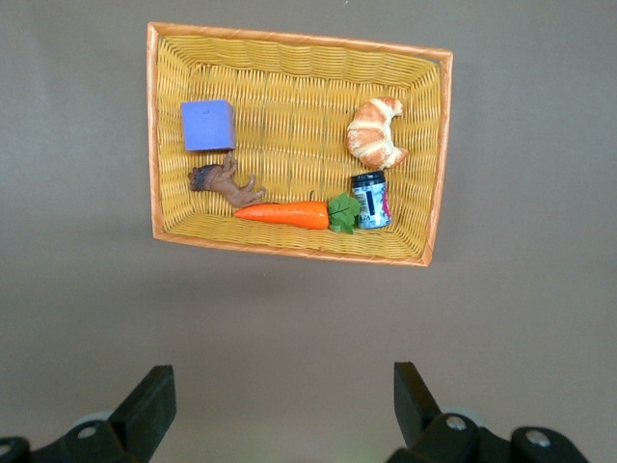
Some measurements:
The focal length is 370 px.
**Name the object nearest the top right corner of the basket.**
A croissant

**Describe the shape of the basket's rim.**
Rectangular with rounded corners

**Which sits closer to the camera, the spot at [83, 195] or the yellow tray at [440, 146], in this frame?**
yellow tray at [440, 146]

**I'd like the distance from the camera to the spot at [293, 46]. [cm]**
47.7

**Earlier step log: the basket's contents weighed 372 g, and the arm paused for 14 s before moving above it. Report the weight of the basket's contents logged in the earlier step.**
372 g

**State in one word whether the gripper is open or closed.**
Open

